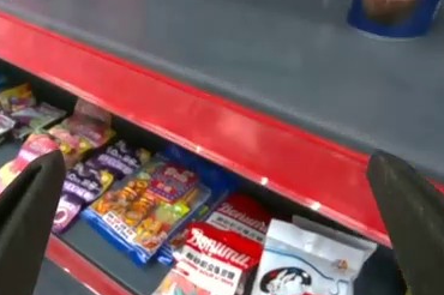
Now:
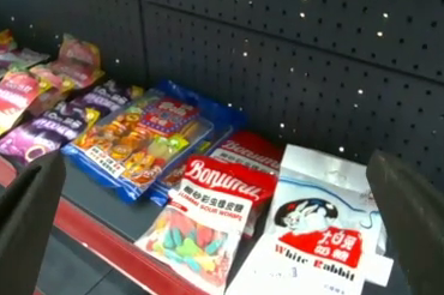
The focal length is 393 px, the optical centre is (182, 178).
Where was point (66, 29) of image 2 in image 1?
hidden
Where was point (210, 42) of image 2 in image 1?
hidden
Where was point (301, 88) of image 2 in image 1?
hidden
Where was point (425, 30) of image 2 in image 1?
hidden
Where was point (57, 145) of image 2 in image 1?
[77, 208]
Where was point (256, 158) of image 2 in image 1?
[246, 222]
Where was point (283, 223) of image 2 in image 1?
[267, 289]
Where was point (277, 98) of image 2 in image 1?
hidden
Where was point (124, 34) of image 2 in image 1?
hidden
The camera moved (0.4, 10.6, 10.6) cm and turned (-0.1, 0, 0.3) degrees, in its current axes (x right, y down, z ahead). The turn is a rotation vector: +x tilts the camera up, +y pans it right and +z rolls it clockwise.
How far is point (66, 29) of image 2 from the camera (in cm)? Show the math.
Same point in image 1: hidden, so can't triangulate
Estimated depth ~ 82.3 cm
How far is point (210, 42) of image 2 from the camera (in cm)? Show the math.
Same point in image 1: hidden, so can't triangulate
Estimated depth ~ 61.6 cm
